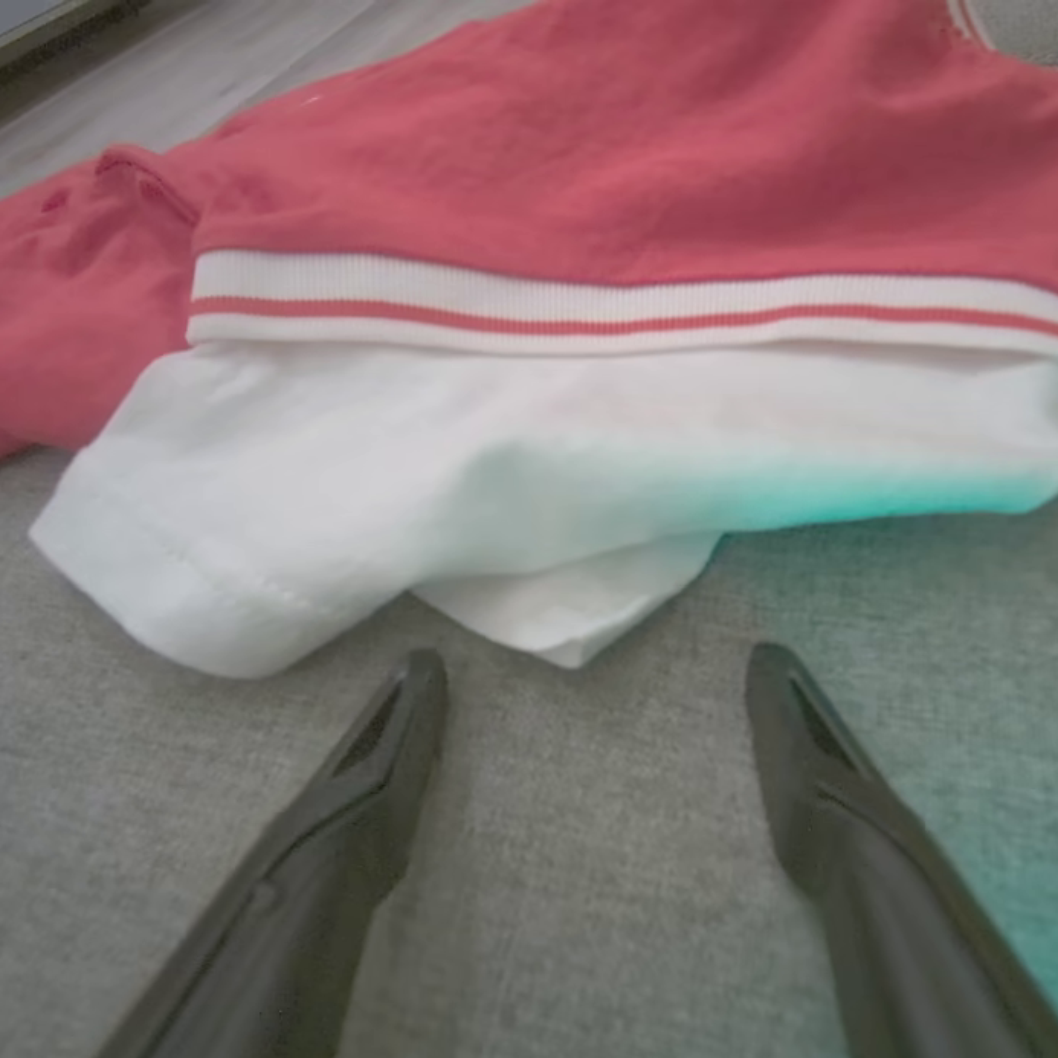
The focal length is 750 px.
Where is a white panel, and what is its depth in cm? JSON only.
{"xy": [524, 489], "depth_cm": 10.0}
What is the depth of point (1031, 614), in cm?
9.9
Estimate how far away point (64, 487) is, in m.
0.125
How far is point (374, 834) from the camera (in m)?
0.082
